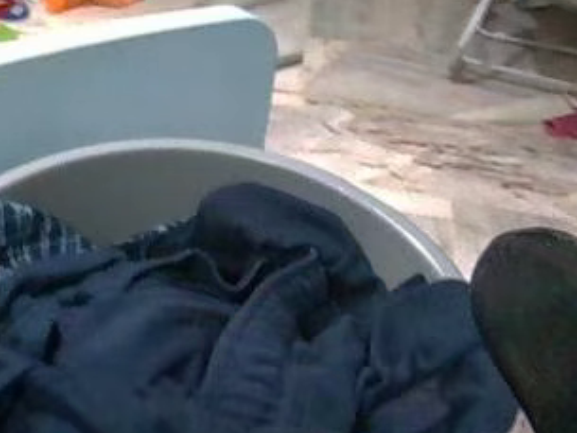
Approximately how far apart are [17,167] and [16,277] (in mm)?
119

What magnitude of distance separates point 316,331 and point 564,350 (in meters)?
0.380

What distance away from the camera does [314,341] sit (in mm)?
449

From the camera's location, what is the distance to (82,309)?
403mm

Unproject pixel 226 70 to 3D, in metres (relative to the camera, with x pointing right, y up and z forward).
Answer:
(-0.050, 0.113, 0.593)

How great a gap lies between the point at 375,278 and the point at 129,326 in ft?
0.614

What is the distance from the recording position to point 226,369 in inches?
14.20

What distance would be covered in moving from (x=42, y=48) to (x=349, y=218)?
235 mm

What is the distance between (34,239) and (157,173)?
0.097 metres

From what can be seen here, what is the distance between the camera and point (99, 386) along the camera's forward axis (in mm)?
311

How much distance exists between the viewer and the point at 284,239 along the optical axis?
0.503 m

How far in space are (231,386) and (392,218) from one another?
190mm

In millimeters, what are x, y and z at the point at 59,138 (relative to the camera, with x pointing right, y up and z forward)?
(-164, 55, 528)

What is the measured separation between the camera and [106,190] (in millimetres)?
522

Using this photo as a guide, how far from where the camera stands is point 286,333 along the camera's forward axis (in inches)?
16.72

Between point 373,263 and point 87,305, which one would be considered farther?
point 373,263

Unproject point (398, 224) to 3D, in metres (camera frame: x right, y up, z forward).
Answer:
(0.067, -0.005, 0.492)

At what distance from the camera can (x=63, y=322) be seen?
39.5 cm

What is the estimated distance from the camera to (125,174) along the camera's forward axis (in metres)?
0.524
